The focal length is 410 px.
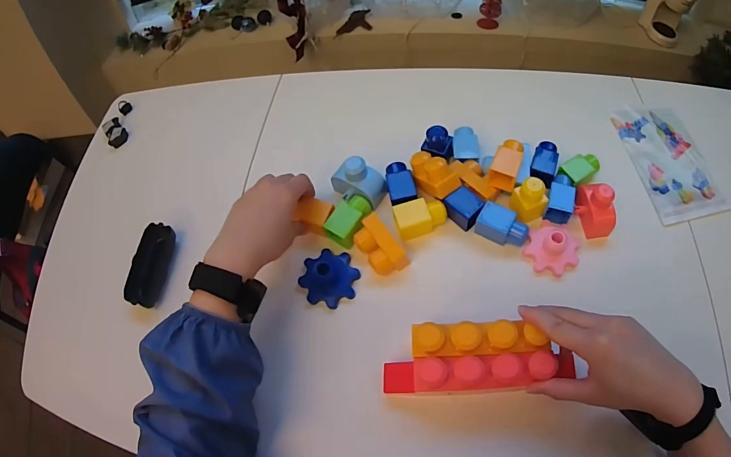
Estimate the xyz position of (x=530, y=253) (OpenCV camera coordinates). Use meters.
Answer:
(0.182, 0.030, 0.425)

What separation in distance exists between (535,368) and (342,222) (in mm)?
251

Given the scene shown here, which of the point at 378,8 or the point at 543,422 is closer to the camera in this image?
the point at 543,422

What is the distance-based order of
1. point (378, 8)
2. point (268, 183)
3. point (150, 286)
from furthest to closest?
point (378, 8) > point (150, 286) > point (268, 183)

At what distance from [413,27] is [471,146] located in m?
0.918

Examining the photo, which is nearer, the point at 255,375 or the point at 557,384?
the point at 557,384

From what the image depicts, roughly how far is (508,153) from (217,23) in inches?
53.28

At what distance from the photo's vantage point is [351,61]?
4.151 ft

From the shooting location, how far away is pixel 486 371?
31.7cm

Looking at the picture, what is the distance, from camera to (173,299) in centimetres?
46.2

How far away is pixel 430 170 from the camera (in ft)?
1.439

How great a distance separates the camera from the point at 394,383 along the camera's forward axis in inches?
14.81

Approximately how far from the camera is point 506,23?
1.139 meters

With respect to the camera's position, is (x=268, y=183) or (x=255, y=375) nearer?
(x=255, y=375)

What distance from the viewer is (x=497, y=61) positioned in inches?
47.27

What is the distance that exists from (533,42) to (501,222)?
40.00 inches

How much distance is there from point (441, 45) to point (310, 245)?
1.002 metres

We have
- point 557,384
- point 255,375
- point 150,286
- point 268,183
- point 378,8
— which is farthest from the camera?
point 378,8

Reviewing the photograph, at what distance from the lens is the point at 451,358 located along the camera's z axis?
331mm

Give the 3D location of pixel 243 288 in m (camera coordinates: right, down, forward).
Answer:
(-0.110, 0.053, 0.347)

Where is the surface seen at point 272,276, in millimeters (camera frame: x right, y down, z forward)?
(-110, 56, 464)

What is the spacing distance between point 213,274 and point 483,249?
0.286m

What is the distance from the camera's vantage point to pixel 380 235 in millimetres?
440
